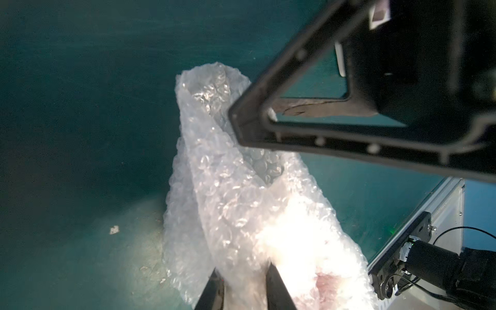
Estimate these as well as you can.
[request] Is the separation between the bubble wrap at column 250, row 213 and the tool tip below 6 cm?
[reply] yes
